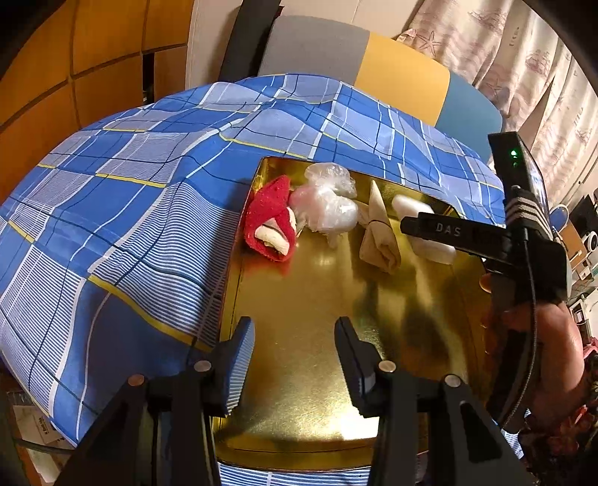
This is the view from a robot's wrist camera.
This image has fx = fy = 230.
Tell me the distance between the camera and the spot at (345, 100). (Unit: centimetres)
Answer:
50.0 centimeters.
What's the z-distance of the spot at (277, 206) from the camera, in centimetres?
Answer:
20.6 centimeters.
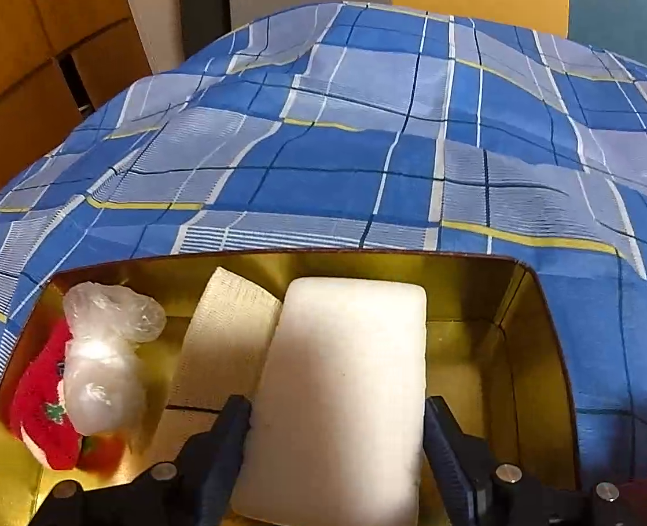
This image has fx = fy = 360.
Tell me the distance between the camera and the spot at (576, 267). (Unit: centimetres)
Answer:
18.6 centimeters.
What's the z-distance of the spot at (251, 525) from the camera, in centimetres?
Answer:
12.3 centimeters.
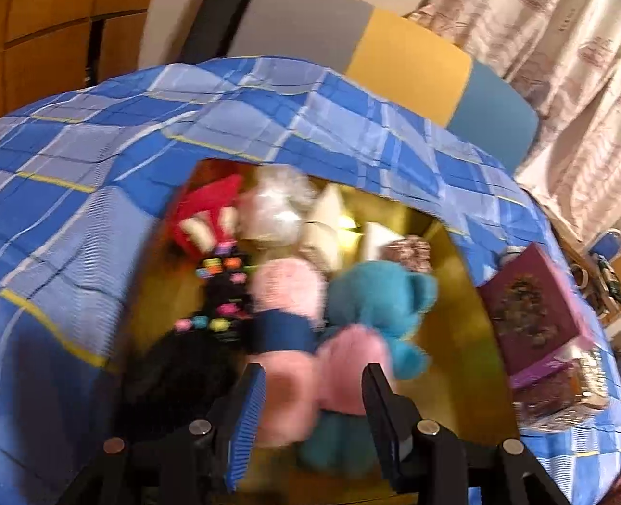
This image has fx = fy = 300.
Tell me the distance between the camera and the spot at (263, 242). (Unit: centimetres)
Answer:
24.2 centimeters.
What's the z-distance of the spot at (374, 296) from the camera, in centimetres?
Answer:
18.9 centimeters.
